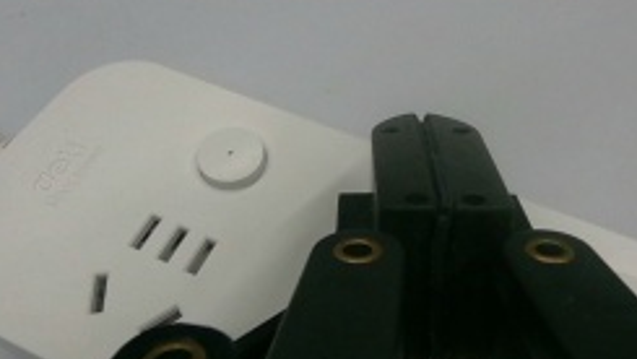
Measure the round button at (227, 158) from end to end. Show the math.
Actual span ≈ 1.5 cm
Edge pixels: (196, 158), (266, 158)
Apparent span = 266 − 196 = 70 px
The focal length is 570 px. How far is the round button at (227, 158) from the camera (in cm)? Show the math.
Distance = focal length × actual span ÷ apparent span = 570 × 1.5 ÷ 70 = 12.2 cm
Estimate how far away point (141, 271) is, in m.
0.11
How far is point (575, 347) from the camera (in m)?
0.06
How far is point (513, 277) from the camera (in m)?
0.07
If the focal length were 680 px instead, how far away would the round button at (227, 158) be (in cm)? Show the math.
Distance = focal length × actual span ÷ apparent span = 680 × 1.5 ÷ 70 = 14.6 cm
